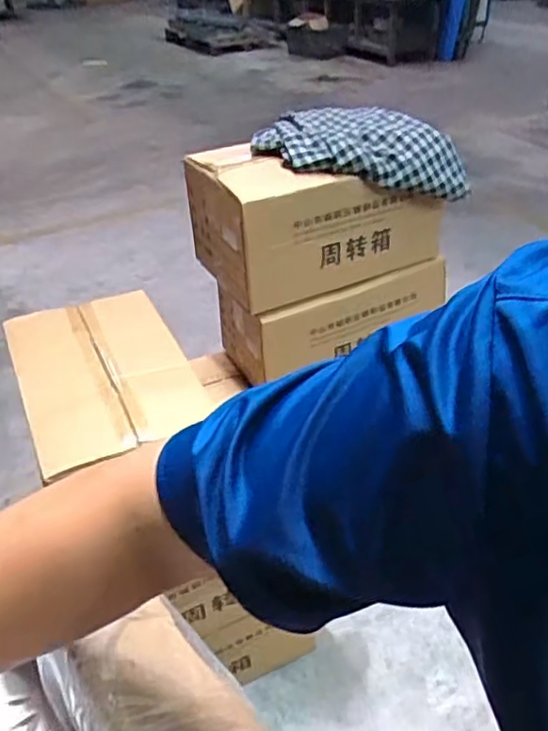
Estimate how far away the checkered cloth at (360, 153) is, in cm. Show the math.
Endpoints: (251, 139), (469, 182)
Physical size ~ 39.7 cm
Apparent size = sqrt((469 - 251)**2 + (182 - 139)**2) = 222 px
Focal length ~ 650 px
Distance from the camera = focal length * physical size / apparent size = 650 * 39.7 / 222 = 116.2 cm
